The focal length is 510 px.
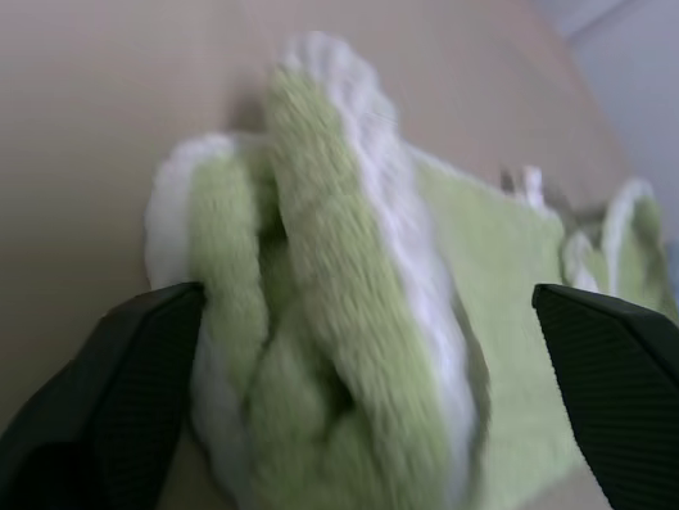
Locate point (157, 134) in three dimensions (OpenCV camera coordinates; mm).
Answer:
(-41, -27, 112)

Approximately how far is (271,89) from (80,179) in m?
0.041

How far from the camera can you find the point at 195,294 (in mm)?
87

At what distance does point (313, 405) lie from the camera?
8.3 cm

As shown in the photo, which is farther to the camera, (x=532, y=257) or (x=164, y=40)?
(x=532, y=257)

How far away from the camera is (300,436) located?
0.269ft

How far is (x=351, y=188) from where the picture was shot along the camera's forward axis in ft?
0.295

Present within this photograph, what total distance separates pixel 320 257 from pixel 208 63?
79 millimetres

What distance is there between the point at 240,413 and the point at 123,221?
1.73 inches

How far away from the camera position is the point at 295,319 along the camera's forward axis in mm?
91

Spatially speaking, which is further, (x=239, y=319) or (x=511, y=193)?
(x=511, y=193)

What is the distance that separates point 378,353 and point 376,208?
0.025 m

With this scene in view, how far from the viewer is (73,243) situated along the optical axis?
0.091 m

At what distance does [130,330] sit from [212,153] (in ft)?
0.149

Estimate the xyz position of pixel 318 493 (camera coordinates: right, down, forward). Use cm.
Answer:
(-0.3, 3.7, 7.8)

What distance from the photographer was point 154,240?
0.322 ft

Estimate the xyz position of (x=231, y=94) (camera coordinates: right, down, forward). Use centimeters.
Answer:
(-3.0, -4.4, 13.8)

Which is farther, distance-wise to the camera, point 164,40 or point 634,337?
point 164,40

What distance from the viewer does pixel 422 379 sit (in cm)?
7.8

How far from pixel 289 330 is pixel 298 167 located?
1.18 inches

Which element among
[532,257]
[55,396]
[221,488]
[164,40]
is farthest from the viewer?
[532,257]

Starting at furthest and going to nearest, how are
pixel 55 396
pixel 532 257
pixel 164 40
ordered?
pixel 532 257 → pixel 164 40 → pixel 55 396

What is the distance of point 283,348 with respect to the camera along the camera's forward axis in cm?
8.9
